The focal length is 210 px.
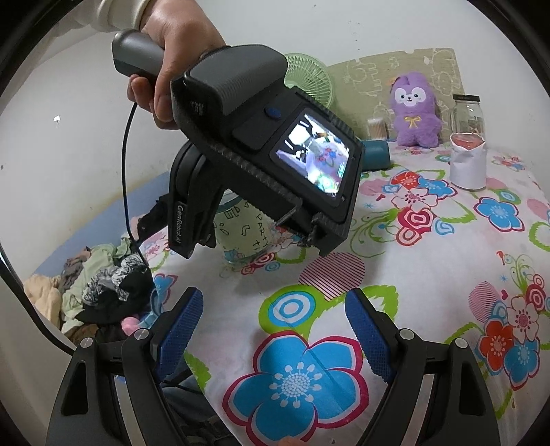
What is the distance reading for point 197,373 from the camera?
12.7 cm

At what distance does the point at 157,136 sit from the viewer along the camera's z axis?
47.36 inches

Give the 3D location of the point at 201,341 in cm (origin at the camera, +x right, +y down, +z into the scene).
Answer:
(-6.0, 9.0, 15.4)

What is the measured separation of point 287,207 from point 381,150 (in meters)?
0.318

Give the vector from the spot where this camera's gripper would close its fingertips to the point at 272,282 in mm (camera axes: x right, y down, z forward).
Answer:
(-2, 9, 65)

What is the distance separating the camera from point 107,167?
1.033 meters

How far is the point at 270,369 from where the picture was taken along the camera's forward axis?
118mm

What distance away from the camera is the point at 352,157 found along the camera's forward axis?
0.433 ft

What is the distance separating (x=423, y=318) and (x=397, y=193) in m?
0.201

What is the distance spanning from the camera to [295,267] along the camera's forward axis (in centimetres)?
20.2

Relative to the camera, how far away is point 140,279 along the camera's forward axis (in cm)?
70.8

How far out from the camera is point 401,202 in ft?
0.766

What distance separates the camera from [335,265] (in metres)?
0.186

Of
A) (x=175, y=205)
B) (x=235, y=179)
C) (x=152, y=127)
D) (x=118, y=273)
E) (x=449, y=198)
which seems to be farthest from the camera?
(x=152, y=127)

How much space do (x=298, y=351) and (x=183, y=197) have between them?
12.1cm

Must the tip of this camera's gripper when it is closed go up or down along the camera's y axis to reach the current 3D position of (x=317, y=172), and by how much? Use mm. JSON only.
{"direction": "up", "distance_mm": 70}

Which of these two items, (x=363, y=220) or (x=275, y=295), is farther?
(x=363, y=220)

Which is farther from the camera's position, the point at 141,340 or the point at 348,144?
the point at 348,144

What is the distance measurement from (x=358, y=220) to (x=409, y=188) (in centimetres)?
11.5

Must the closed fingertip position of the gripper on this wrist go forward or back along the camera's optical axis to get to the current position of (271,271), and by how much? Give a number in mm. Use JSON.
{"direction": "forward", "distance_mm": 78}

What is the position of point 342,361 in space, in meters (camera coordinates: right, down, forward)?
(0.042, 0.078, 0.108)

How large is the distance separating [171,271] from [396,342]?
0.282 metres

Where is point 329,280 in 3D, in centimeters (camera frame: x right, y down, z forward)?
(4.7, 3.9, 17.2)

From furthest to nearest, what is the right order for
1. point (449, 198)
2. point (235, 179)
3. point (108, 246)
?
point (108, 246)
point (449, 198)
point (235, 179)

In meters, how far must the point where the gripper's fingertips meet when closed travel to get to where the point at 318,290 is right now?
0.053

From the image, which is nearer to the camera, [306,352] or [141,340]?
[141,340]

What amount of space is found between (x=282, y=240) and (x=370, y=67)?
0.611 m
